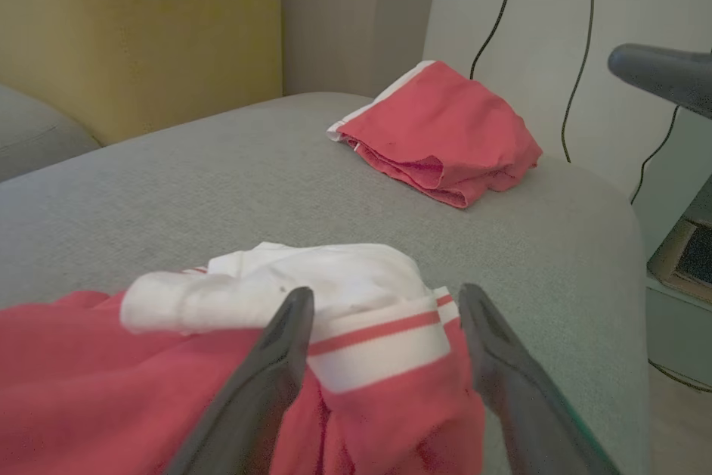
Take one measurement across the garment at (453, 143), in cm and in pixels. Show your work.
Actual size ≈ 17.0 cm
Edges: (381, 94), (514, 184)
Apparent size = √((514 − 381)² + (184 − 94)²) = 161 px
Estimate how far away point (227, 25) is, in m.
0.516
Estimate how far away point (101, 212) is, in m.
0.248
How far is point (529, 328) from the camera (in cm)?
23.8
